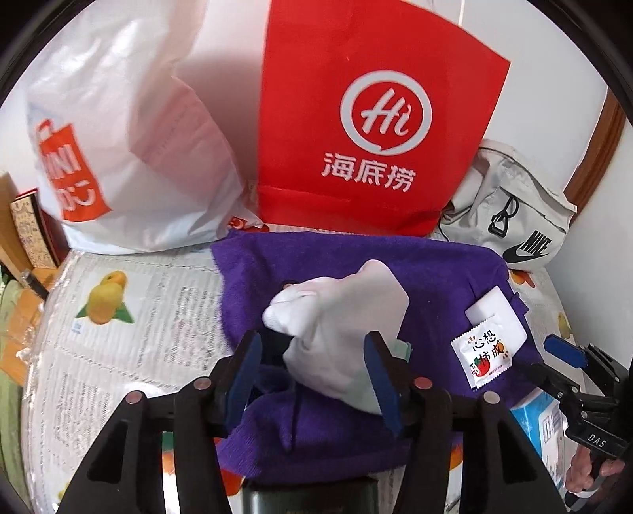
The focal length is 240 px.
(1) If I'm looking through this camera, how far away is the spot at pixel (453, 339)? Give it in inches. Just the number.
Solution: 9.0
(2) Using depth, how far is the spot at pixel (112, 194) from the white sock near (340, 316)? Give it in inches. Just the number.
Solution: 7.7
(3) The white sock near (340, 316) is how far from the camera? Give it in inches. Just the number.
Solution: 6.4
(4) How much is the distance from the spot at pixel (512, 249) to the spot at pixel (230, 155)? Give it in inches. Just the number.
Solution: 15.9
